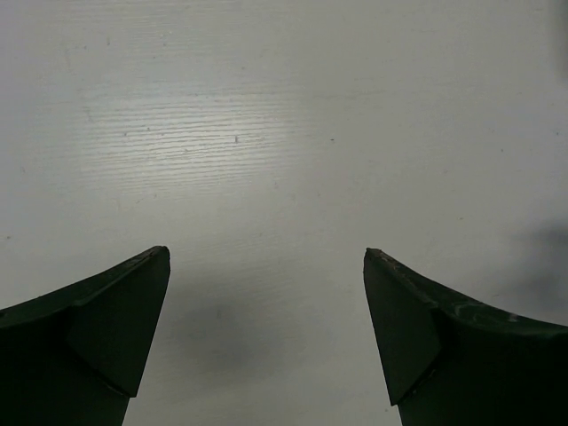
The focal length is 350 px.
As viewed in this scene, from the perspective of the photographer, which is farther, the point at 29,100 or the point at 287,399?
the point at 287,399

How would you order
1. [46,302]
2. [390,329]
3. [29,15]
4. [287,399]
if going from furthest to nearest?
[287,399]
[29,15]
[390,329]
[46,302]

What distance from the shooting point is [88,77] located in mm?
273

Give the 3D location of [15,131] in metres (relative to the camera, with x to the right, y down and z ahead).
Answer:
(-0.199, -0.064, 0.261)

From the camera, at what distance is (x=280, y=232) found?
0.316 m

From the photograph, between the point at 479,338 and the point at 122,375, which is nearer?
the point at 479,338

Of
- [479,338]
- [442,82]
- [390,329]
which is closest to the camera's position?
[479,338]

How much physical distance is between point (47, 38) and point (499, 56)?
0.432 meters

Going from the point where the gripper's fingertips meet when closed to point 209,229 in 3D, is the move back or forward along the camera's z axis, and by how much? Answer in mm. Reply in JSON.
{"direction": "forward", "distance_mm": 150}

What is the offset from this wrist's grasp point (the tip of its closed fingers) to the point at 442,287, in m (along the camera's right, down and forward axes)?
(0.052, 0.003, -0.053)

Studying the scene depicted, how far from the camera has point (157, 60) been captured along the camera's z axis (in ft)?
0.936

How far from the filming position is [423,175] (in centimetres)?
35.3

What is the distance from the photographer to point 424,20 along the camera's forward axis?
34.8 cm

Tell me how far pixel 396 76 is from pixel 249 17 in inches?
5.95

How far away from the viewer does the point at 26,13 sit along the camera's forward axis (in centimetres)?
26.1

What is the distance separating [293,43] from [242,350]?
27.9 cm

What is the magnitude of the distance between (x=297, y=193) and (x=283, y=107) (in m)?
0.078

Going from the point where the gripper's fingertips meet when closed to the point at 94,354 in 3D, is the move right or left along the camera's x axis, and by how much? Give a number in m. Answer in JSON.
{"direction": "left", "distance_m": 0.043}

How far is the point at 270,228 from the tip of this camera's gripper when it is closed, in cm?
16.4

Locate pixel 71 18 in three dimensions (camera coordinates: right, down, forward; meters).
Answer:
(-0.161, -0.155, 0.269)

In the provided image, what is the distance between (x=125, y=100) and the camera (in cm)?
28.0

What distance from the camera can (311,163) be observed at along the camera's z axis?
32.2cm

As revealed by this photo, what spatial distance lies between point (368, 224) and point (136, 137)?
8.80 inches

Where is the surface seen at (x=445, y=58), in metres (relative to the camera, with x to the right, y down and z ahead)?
(0.173, -0.163, 0.355)

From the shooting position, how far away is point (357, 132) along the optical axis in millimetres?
333

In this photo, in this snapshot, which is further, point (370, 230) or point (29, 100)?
point (370, 230)

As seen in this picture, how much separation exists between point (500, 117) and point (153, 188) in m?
0.367
